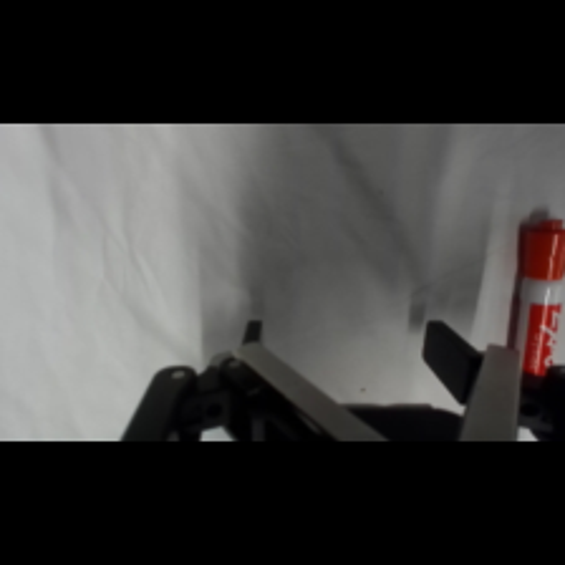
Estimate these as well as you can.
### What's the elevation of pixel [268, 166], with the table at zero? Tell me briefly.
It's 0.0 in up.

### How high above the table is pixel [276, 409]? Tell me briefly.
It's 3.5 in up.

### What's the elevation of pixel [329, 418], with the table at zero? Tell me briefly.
Its height is 4.0 in.

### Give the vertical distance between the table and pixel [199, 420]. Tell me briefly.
It's 3.3 in up.

